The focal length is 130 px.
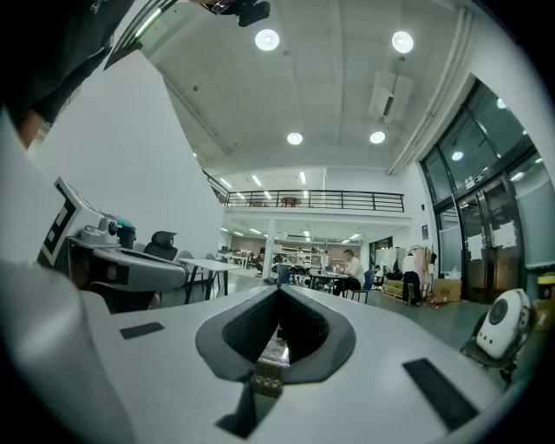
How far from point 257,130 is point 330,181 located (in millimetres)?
3837

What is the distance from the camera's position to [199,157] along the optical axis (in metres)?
6.56

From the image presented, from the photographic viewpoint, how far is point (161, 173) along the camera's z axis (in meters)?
1.68

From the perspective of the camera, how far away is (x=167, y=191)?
1851 millimetres

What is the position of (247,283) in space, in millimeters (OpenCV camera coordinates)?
(-979, 1931, 3832)

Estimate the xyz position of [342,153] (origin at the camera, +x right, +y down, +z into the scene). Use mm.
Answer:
(2741, -2896, 4930)

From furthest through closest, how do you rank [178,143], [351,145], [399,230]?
[351,145], [399,230], [178,143]

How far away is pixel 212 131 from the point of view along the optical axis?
16.213ft

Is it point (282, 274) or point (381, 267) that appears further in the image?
point (381, 267)

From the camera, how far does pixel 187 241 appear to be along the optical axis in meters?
2.40

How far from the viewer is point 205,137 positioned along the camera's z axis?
5241 millimetres

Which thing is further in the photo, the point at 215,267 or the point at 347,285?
the point at 347,285

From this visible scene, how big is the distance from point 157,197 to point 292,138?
4.17 metres

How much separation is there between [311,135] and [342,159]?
164.4 centimetres

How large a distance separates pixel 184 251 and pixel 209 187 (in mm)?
1617

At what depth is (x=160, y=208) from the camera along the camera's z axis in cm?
174.6

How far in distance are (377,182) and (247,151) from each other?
6.14 m

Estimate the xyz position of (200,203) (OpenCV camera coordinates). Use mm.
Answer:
(-1789, -417, 2735)

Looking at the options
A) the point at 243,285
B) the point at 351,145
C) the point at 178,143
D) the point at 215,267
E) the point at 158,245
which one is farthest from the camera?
the point at 351,145

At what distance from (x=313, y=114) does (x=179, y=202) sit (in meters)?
5.09

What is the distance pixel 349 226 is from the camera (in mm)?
4810

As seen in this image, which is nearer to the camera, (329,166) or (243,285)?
(243,285)

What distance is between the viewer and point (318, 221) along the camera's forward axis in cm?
469.0
